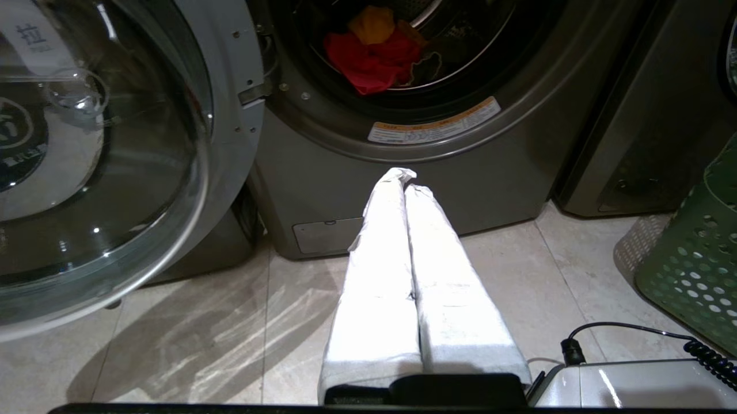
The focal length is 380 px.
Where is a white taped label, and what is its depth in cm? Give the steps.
Location: (387, 133)
Edges: (369, 139), (500, 110)
Apparent span = sqrt((500 - 369)**2 + (139 - 110)**2) = 134 px
Real span ~ 23.6 cm
Distance = focal length * real span / apparent span = 380 * 23.6 / 134 = 66.9 cm
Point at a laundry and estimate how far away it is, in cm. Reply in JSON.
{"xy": [375, 65], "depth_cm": 72.1}
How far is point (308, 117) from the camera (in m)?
0.61
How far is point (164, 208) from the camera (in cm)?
47.1
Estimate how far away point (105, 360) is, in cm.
76.0
